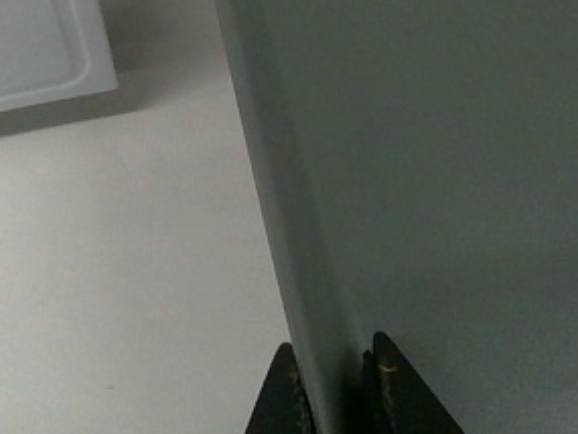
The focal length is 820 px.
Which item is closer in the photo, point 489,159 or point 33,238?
point 489,159

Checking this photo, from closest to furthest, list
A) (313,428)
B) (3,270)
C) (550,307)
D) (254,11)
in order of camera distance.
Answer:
(313,428), (550,307), (254,11), (3,270)

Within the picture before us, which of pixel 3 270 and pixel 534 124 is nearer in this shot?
pixel 534 124

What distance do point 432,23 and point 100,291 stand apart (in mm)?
137

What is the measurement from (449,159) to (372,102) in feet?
0.048

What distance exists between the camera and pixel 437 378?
0.344 feet

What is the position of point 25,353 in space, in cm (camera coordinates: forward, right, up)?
(22.1, -7.3, -3.7)

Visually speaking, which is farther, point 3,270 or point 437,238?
point 3,270

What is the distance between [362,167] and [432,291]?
2.1 centimetres

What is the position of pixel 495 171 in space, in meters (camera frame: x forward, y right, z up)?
(0.119, 0.029, 0.007)

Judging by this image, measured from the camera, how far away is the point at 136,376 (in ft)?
0.722

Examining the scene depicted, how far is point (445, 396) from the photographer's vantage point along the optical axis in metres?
0.104

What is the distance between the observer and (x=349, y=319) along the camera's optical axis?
0.108 m

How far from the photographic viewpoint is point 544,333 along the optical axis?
108 mm

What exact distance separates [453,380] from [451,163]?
0.032 m

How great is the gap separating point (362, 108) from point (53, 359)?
5.33 inches

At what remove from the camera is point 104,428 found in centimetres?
21.2

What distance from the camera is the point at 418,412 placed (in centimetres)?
8.3

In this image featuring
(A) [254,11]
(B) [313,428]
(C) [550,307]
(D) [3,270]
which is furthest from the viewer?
(D) [3,270]

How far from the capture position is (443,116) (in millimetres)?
123

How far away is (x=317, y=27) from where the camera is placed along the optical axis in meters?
0.130

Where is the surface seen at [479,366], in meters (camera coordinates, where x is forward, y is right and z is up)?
(0.106, 0.024, -0.019)

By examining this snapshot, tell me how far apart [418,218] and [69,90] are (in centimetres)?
15.3
